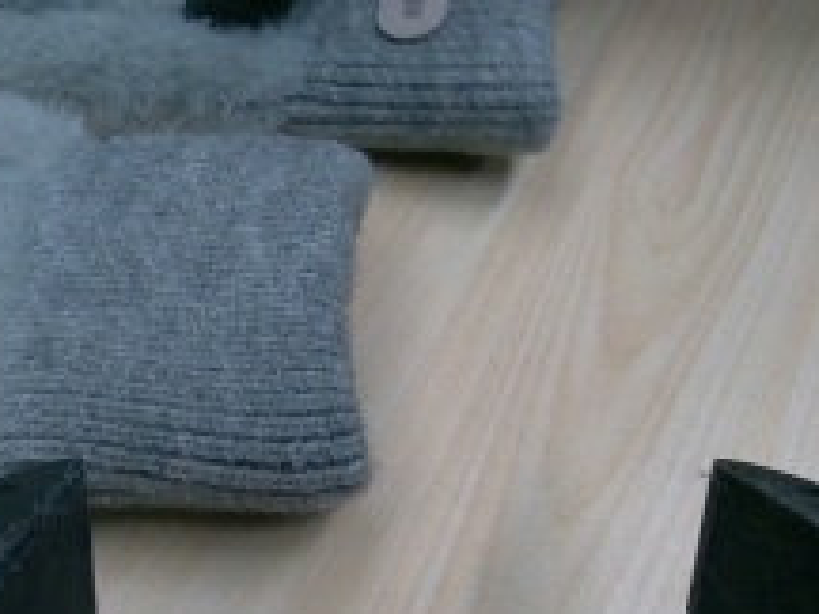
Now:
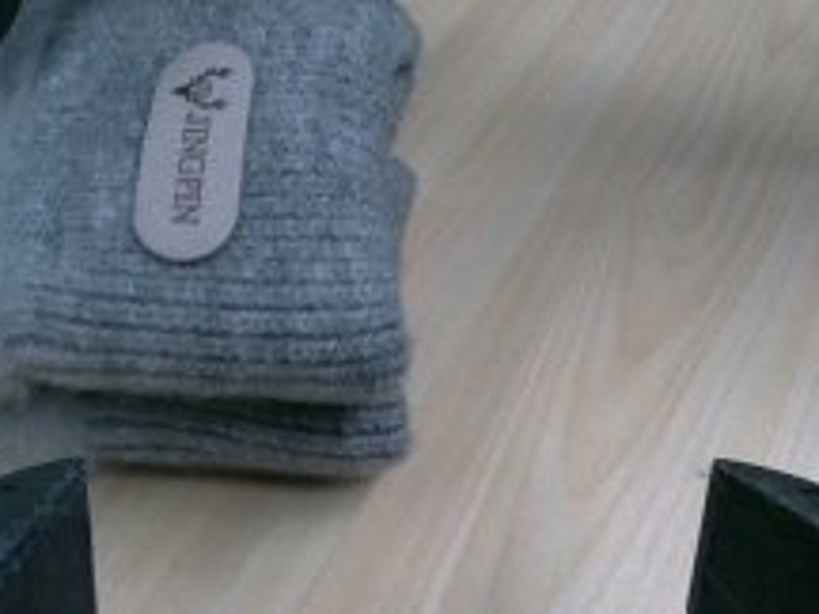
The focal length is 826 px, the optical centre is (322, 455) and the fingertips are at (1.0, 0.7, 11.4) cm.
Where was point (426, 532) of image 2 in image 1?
[396, 566]
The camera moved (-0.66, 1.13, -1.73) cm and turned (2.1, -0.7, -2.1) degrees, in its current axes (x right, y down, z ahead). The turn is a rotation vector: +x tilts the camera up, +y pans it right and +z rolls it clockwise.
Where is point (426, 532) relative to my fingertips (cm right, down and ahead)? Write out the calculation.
Same point in image 1: (396, 566)
Lens distortion: small
Corrected for the turn = (396, 566) rotated by (-2.1, 0.7, 2.1) degrees = (402, 600)
Shift in y = 600 - 532 = 68 px
Pixels from centre = 600 - 455 = 145 px
Depth = (focal length * move down - pixels from centre * move ahead) / shift = (826 * 1.13 - 145 * (-1.73)) / 68 = (933.38 - (-250.85)) / 68 = 1184.23 / 68 = 17.4 cm
Right of the camera = (x - centre x) * depth / focal length = (426 - 322) * 17.4 / 826 = 2.2 cm
Down from the camera = (y - centre y) * depth / focal length = (532 - 455) * 17.4 / 826 = 1.6 cm
Offset = (right, down, depth) - fingertips = (2.2, 1.6, 17.4) - (1.0, 0.7, 11.4) = (1.2, 0.9, 6.0) cm
Between the fingers? no
